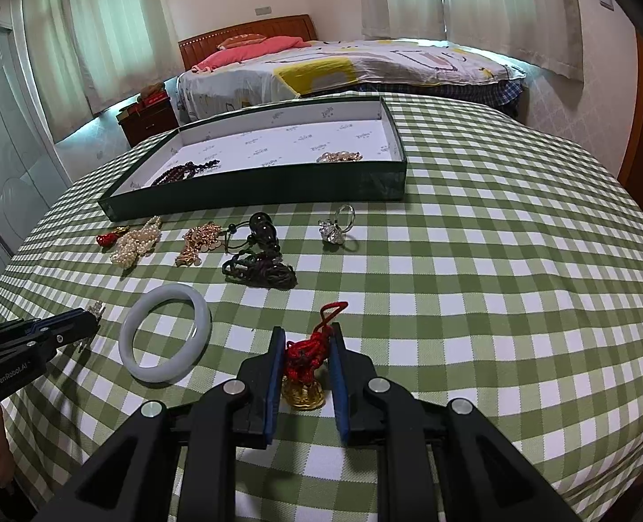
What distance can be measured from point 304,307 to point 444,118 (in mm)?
366

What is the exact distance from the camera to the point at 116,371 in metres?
0.128

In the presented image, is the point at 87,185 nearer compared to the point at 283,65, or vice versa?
the point at 87,185

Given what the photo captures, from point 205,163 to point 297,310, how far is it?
0.247 metres

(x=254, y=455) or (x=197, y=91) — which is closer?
(x=254, y=455)

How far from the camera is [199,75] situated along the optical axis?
4.474 ft

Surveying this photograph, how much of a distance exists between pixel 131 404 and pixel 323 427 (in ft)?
0.366

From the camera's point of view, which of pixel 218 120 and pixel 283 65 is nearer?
pixel 218 120

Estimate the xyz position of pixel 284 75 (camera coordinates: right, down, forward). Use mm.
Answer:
(-79, -431, 523)

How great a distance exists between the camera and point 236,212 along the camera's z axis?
225mm

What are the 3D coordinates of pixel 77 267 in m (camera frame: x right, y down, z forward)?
(-0.270, 0.005, 0.213)

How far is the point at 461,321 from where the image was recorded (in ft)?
0.428

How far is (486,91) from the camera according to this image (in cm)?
87.1

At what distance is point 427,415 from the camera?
6.5 cm

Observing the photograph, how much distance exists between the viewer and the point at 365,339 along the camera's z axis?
0.436ft

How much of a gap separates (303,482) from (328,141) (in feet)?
1.036

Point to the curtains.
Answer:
(103, 29)

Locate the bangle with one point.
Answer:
[165, 334]

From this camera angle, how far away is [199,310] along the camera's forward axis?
147 millimetres
